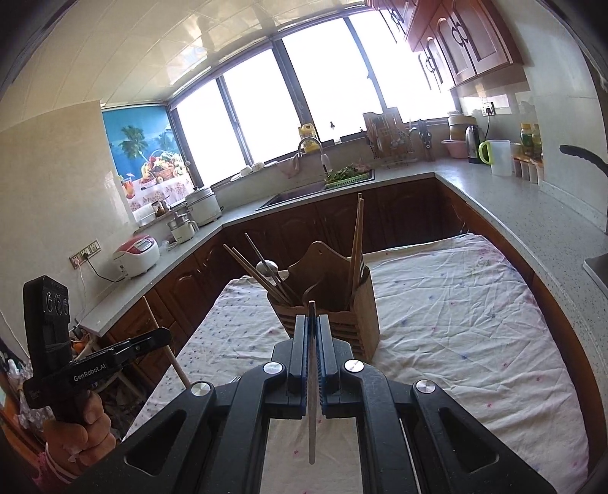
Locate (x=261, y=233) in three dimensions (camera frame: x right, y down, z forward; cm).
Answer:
(-31.6, -18.2, 153.7)

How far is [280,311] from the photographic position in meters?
0.363

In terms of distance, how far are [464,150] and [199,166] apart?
8.016 ft

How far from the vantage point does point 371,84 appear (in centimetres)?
144.7

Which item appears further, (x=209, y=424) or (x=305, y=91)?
(x=305, y=91)

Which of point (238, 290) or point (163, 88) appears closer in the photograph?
point (238, 290)

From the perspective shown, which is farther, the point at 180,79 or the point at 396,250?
the point at 180,79

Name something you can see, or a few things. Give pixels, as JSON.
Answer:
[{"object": "thin metal chopstick", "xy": [312, 429]}, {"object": "wooden utensil holder", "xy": [341, 304]}]

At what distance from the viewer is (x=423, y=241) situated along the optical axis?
1.275 metres

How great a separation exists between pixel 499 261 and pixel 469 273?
0.282ft

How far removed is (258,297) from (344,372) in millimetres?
571

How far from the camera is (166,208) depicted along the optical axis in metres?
1.699

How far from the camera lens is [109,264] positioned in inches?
46.00

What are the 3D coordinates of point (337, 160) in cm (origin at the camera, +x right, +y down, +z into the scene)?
(21.3, -76.1, 165.2)

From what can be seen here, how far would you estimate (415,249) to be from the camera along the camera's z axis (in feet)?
1.839

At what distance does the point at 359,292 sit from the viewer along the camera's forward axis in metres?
0.290

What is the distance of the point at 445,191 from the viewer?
955 millimetres

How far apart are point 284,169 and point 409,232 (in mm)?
1109
